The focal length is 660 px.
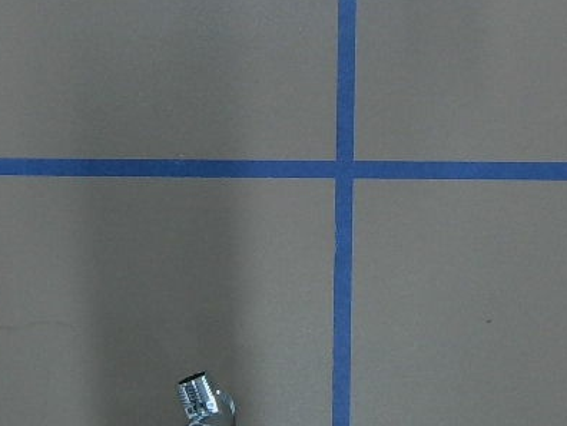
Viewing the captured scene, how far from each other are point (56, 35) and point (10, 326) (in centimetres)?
17.1

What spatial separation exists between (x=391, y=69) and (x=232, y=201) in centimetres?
11.8

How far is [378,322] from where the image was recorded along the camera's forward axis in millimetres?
382

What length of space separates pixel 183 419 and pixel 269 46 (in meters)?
0.220

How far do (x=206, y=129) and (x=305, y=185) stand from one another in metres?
0.065

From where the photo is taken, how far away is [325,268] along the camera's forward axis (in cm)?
38.1

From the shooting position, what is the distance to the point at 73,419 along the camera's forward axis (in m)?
0.390

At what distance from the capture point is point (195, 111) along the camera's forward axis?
0.377 meters

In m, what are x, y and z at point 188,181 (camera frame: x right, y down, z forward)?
(-0.055, -0.018, 0.380)

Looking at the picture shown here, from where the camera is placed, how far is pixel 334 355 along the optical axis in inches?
15.09

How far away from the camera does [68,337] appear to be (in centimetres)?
38.7

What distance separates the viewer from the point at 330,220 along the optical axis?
1.243 ft

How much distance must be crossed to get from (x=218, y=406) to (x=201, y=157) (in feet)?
0.448

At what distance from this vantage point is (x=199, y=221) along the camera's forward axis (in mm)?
381

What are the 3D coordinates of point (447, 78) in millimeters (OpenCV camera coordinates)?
(93, -76, 372)

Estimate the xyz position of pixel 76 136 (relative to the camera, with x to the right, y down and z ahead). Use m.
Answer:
(-0.120, -0.044, 0.380)

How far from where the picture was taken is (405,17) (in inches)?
14.58

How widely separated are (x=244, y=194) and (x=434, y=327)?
132 mm
